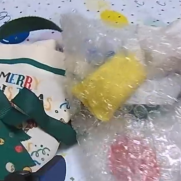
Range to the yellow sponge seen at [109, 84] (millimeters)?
208 mm
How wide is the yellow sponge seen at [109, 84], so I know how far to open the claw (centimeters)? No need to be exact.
4 cm
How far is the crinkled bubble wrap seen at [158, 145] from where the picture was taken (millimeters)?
208 mm
